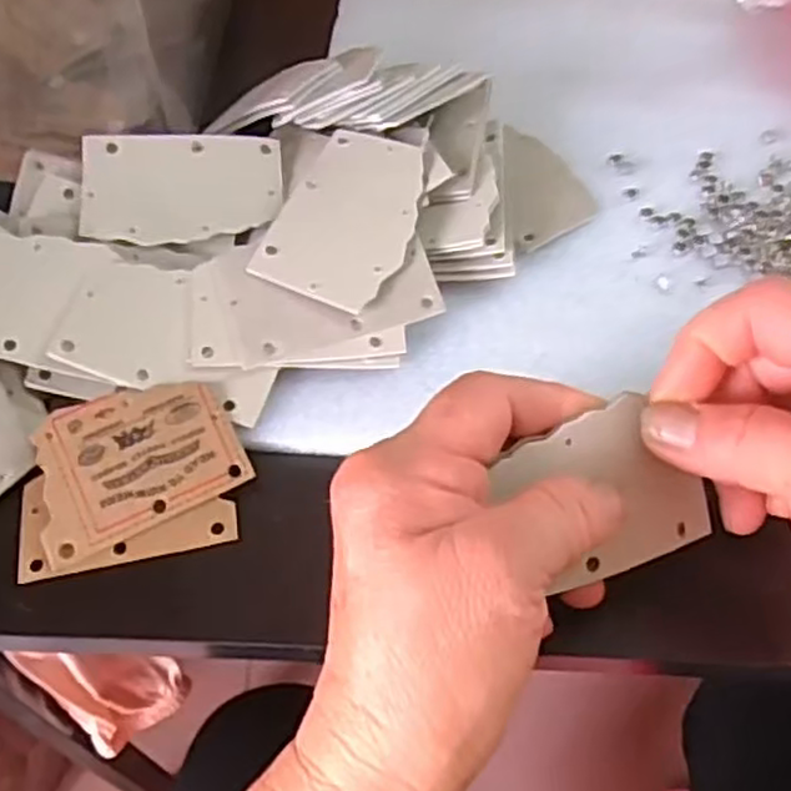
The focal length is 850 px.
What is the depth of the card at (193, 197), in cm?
36.9
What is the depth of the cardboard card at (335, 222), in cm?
35.9
